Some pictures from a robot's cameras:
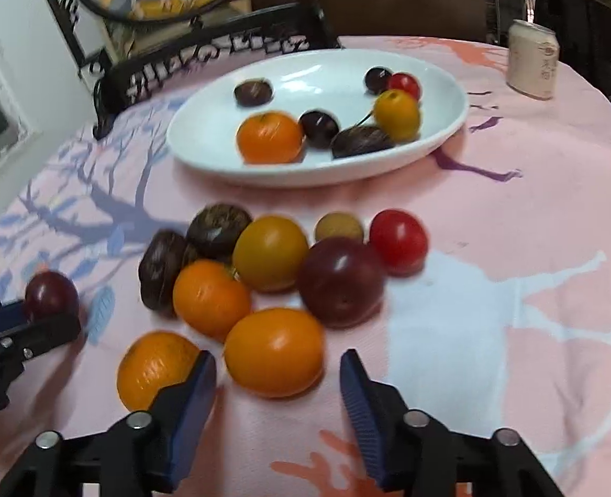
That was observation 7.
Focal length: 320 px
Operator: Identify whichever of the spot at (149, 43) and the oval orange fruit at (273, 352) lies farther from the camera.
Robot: spot at (149, 43)
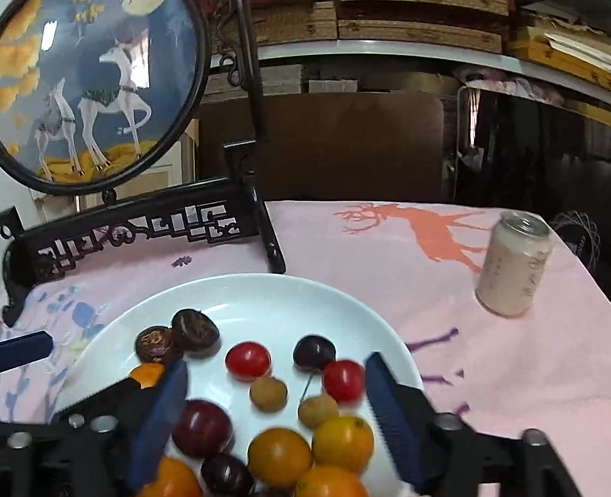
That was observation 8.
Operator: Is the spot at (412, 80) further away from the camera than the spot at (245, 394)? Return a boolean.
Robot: True
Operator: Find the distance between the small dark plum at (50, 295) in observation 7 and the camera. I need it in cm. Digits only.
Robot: 13.8
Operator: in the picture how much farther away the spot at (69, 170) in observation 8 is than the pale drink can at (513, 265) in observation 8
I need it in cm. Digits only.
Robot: 5.5
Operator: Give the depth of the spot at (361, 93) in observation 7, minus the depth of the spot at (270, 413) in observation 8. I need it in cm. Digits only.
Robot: 9.4
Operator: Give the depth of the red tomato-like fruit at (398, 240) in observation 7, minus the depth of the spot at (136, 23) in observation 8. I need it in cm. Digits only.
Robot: -11.2
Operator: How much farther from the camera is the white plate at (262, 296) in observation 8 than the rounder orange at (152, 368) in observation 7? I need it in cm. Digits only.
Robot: 17.8
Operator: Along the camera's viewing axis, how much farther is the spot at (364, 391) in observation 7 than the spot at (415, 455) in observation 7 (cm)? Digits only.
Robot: 2.6
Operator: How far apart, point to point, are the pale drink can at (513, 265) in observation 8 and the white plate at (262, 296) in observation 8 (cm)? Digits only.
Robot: 23.1
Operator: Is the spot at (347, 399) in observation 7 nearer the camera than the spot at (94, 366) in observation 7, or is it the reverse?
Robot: spot at (347, 399) in observation 7
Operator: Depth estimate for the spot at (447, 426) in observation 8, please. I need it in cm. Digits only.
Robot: 6.9
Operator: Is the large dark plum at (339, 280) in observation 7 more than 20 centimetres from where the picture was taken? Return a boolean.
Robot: False
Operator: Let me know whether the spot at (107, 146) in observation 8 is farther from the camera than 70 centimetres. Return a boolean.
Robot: False
